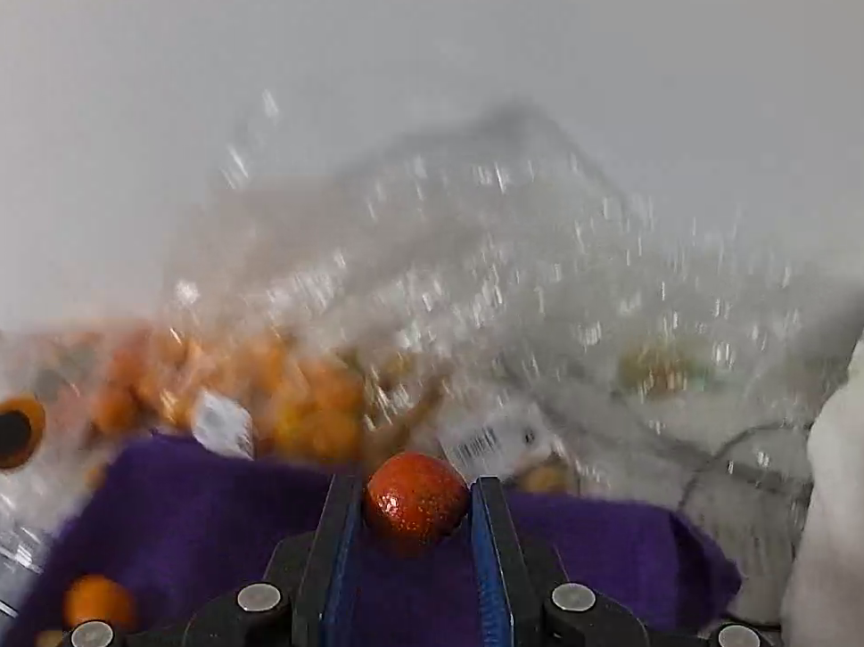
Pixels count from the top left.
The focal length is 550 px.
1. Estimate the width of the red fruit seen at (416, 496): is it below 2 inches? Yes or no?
yes
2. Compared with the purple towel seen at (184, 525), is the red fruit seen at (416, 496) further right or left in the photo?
right
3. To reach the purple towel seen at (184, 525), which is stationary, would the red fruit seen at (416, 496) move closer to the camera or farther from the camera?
farther
